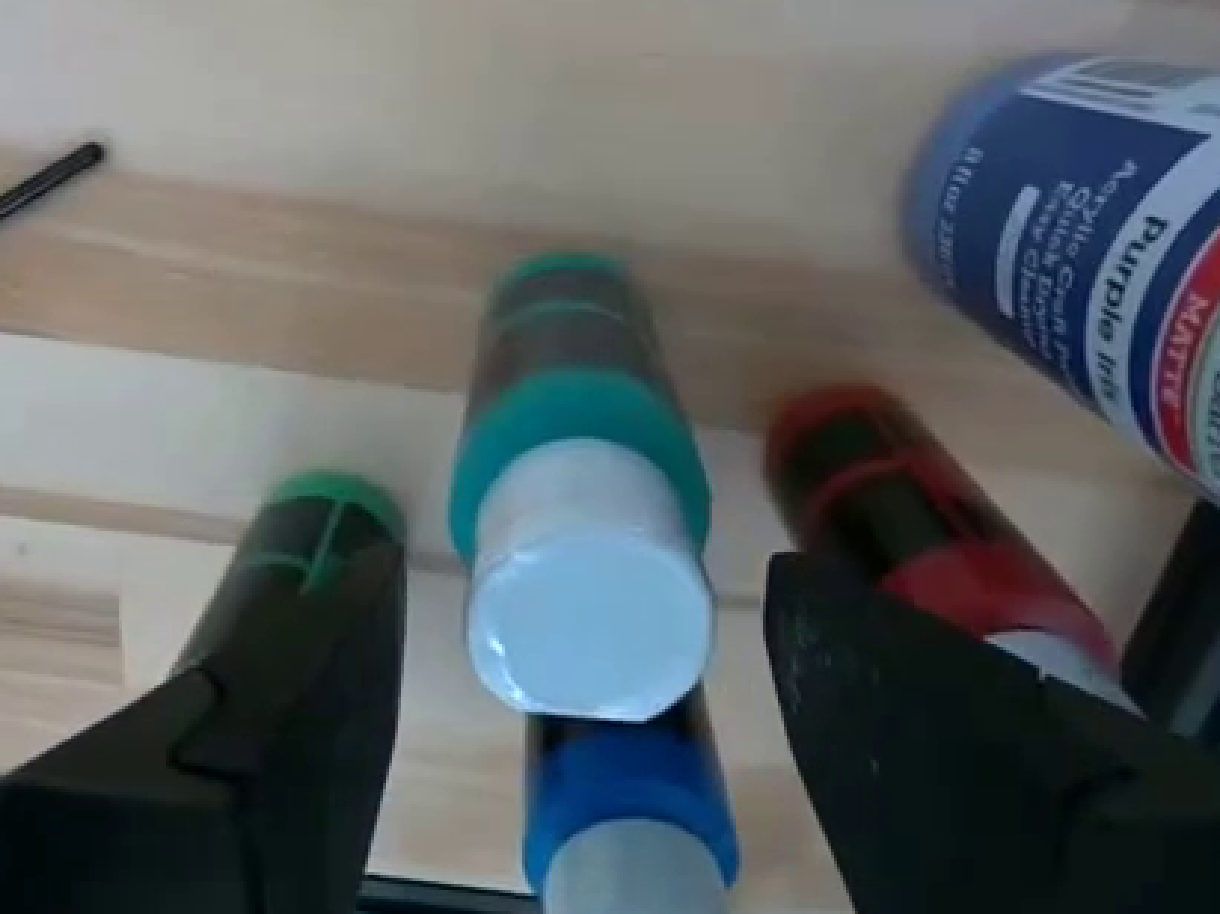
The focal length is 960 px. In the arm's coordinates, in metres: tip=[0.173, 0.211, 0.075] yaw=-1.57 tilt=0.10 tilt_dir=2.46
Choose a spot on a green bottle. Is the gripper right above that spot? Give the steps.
Green bottle: at (328, 514)
Going straight down, the gripper lands at: (597, 585)
Offset right in the image: about -0.050 m
Offset up in the image: about -0.034 m (measured in the arm's xy plane; from this camera angle, the point appears above the landing spot)
Image right, in the arm's axes = (cos(yaw), sin(yaw)) = (cos(-1.57), sin(-1.57)) = (0.001, -1.000)
Image up, in the arm's axes = (-sin(yaw), cos(yaw)) = (1.000, 0.001)
Move = offset right * image right + offset up * image up = -0.050 * (0.001, -1.000) + (-0.034) * (1.000, 0.001) = (-0.034, 0.050) m
Goal = tip + move = (0.173, 0.211) + (-0.034, 0.050) = (0.139, 0.261) m
Distance to move = sqrt((-0.034)^2 + 0.050^2) = 0.060 m
Lined up (within 0.02 m)? 0.060 >= 0.02, so no
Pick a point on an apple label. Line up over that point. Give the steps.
Apple label: at (1212, 271)
Going straight down, the gripper lands at: (597, 585)
Offset right in the image: about 0.063 m
Offset up in the image: about 0.035 m
Image right, in the arm's axes = (cos(yaw), sin(yaw)) = (cos(-1.57), sin(-1.57)) = (0.001, -1.000)
Image up, in the arm's axes = (-sin(yaw), cos(yaw)) = (1.000, 0.001)
Move = offset right * image right + offset up * image up = 0.063 * (0.001, -1.000) + 0.035 * (1.000, 0.001) = (0.035, -0.063) m
Goal = tip + move = (0.173, 0.211) + (0.035, -0.063) = (0.208, 0.148) m
Distance to move = sqrt(0.035^2 + (-0.063)^2) = 0.072 m
Lined up before moving (within 0.02 m)? 0.072 >= 0.02, so no
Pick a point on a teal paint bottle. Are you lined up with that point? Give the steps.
Teal paint bottle: at (571, 491)
Going straight down, the gripper lands at: (597, 585)
Offset right in the image: about -0.003 m
Offset up in the image: about 0.012 m
Image right, in the arm's axes = (cos(yaw), sin(yaw)) = (cos(-1.57), sin(-1.57)) = (0.001, -1.000)
Image up, in the arm's axes = (-sin(yaw), cos(yaw)) = (1.000, 0.001)
Move = offset right * image right + offset up * image up = -0.003 * (0.001, -1.000) + 0.012 * (1.000, 0.001) = (0.012, 0.003) m
Goal = tip + move = (0.173, 0.211) + (0.012, 0.003) = (0.185, 0.214) m
Distance to move = sqrt(0.012^2 + 0.003^2) = 0.012 m
Lined up (within 0.02 m)? 0.012 < 0.02, so yes
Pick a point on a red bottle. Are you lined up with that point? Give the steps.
Red bottle: at (900, 491)
Going straight down, the gripper lands at: (597, 585)
Offset right in the image: about 0.051 m
Offset up in the image: about -0.013 m (measured in the arm's xy plane; from this camera angle, the point appears above the landing spot)
Image right, in the arm's axes = (cos(yaw), sin(yaw)) = (cos(-1.57), sin(-1.57)) = (0.001, -1.000)
Image up, in the arm's axes = (-sin(yaw), cos(yaw)) = (1.000, 0.001)
Move = offset right * image right + offset up * image up = 0.051 * (0.001, -1.000) + (-0.013) * (1.000, 0.001) = (-0.013, -0.051) m
Goal = tip + move = (0.173, 0.211) + (-0.013, -0.051) = (0.160, 0.160) m
Distance to move = sqrt((-0.013)^2 + (-0.051)^2) = 0.053 m
Lined up (within 0.02 m)? 0.053 >= 0.02, so no
